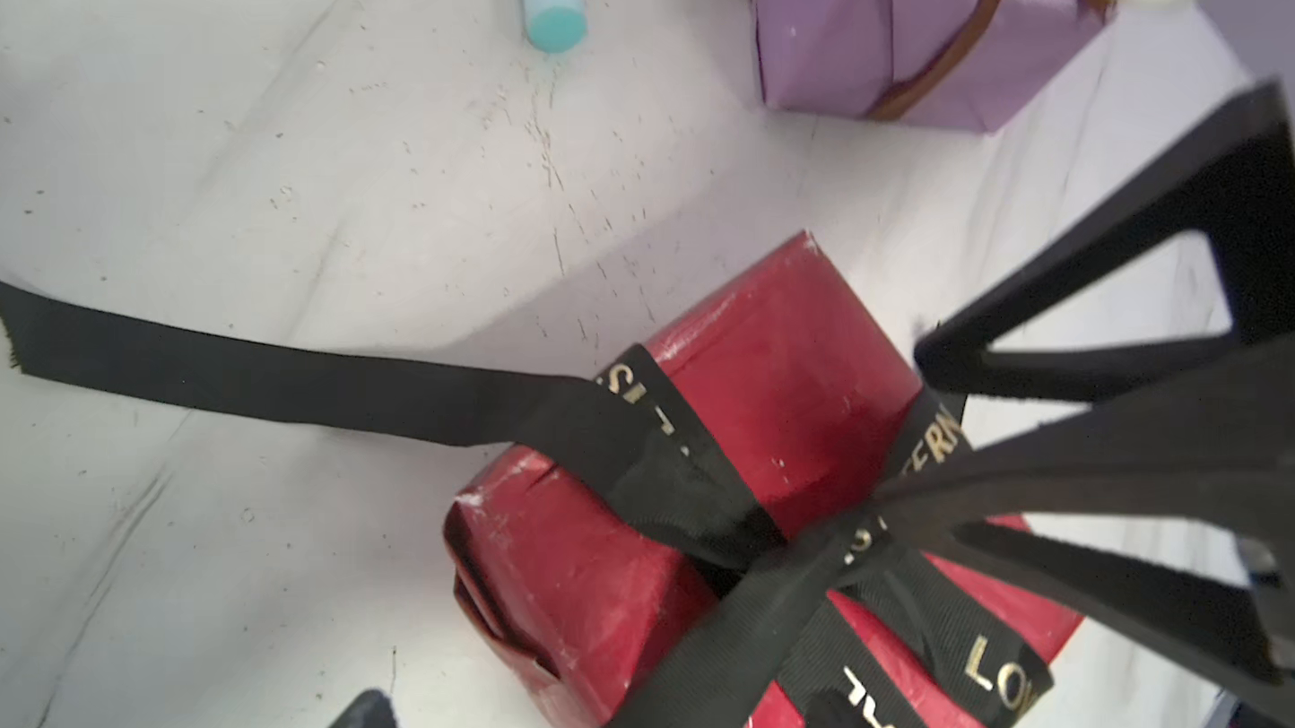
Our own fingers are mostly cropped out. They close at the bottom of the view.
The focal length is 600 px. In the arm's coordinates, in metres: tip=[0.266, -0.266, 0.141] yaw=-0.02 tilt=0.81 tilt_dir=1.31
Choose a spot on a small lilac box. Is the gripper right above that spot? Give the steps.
Small lilac box: pixel (882, 20)
Where the gripper would land: (561, 682)
Offset right in the picture ≈ 0.129 m
Offset up in the picture ≈ 0.226 m
Picture right, in the arm's axes = (cos(yaw), sin(yaw)) = (cos(-0.02), sin(-0.02)) = (1.000, -0.020)
Picture up, in the arm's axes = (-sin(yaw), cos(yaw)) = (0.020, 1.000)
Move = offset right × picture right + offset up × picture up = 0.129 × (1.000, -0.020) + 0.226 × (0.020, 1.000) = (0.134, 0.223) m
New position = tip + move = (0.266, -0.266) + (0.134, 0.223) = (0.400, -0.043) m
Distance to move = √(0.134² + 0.223²) = 0.260 m
Lined up (within 0.02 m)? 0.260 ≥ 0.02, so no
